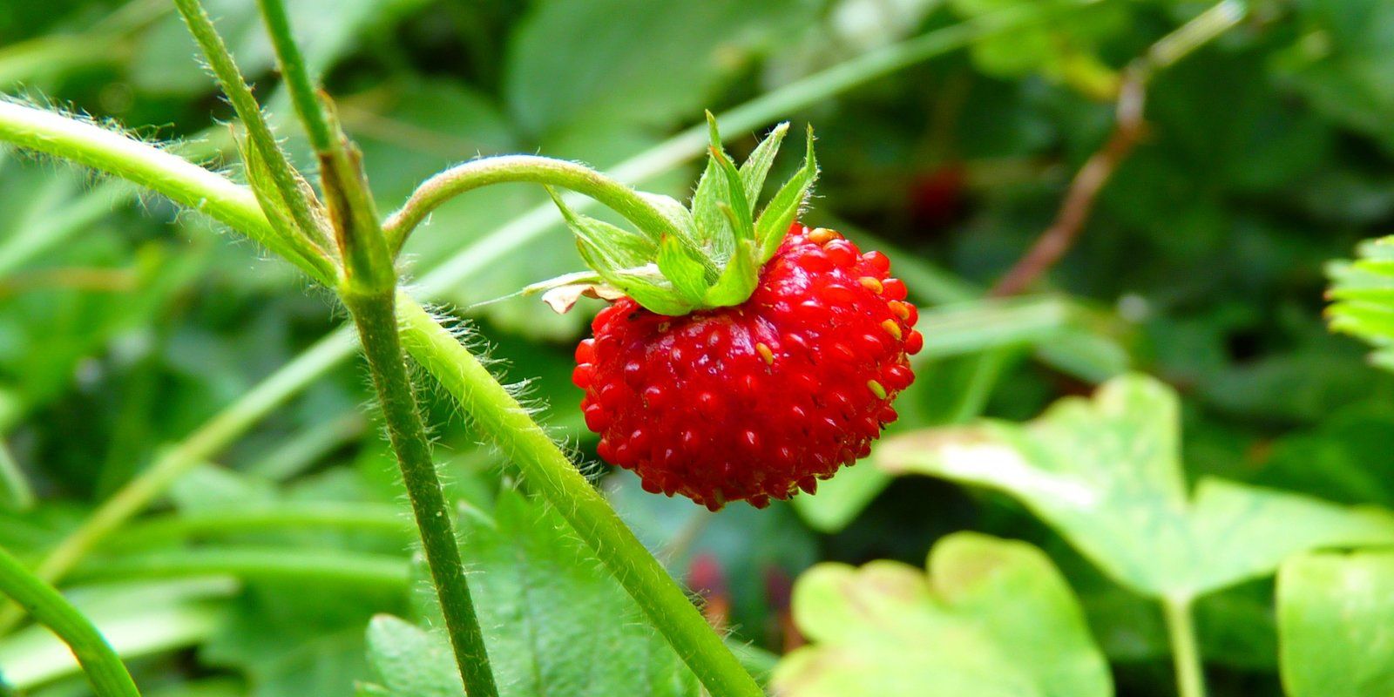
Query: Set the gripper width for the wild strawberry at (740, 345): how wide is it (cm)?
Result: Approx. 1.2 centimetres.
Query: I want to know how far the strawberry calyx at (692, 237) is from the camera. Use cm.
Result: Approx. 6.1 centimetres.
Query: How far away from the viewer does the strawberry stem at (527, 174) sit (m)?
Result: Approx. 0.054 metres.
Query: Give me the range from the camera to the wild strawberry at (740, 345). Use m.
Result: Approx. 0.062 metres.
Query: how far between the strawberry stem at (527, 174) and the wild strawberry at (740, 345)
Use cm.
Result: Approx. 1.1 centimetres.
